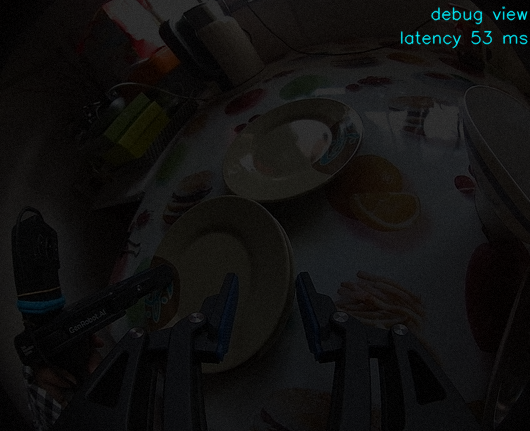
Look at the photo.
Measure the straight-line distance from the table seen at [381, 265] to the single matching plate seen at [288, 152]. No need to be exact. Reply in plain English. I'd say 134 mm.
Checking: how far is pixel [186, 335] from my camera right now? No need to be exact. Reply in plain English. Roughly 64 mm.
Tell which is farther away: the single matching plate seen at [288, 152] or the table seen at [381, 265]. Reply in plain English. The single matching plate is further away.
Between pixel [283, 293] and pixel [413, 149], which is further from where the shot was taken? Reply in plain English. Pixel [413, 149], I'd say.
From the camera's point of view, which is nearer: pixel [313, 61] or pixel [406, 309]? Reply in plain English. Pixel [406, 309] is closest.
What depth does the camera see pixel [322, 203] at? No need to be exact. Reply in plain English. Estimated at 156 mm.
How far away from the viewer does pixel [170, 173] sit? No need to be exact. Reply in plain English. Close to 322 mm.
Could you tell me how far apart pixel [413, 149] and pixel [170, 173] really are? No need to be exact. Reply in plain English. approx 350 mm
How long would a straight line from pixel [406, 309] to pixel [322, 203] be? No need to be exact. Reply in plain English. Around 101 mm, point to point.
